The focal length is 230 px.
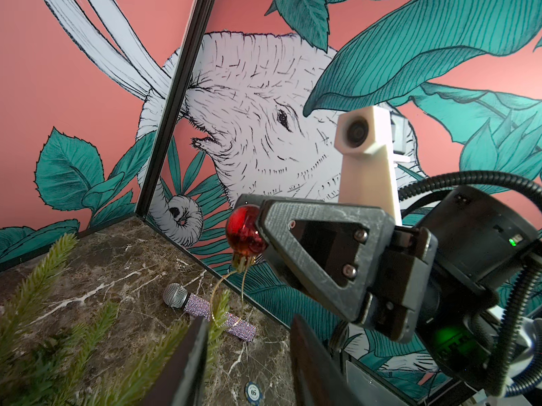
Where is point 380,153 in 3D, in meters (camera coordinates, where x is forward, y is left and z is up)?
(0.164, -0.074, 0.032)

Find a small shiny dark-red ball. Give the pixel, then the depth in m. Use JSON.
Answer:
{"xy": [245, 232], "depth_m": 0.115}

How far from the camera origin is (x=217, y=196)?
69.8cm

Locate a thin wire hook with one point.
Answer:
(227,281)

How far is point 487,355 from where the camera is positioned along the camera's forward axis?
0.18 m

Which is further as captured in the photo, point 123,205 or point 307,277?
point 123,205

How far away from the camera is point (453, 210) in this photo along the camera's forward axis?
0.18 meters

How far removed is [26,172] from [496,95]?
926 mm

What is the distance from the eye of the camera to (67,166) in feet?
1.52

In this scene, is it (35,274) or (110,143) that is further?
(110,143)

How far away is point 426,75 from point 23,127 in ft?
2.56

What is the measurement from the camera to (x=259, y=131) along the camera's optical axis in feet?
2.02

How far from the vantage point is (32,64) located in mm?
331

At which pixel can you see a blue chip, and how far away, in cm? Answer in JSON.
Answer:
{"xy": [253, 391], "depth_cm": 48.4}

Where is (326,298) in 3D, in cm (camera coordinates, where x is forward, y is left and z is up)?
(12.2, -2.8, -4.6)

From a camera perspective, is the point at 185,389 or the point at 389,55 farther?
the point at 389,55

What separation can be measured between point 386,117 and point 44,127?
1.855ft

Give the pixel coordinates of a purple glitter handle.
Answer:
(206, 309)

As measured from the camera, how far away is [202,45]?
1.969 feet

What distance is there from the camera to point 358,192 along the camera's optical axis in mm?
175

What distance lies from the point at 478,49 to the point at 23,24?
30.98 inches
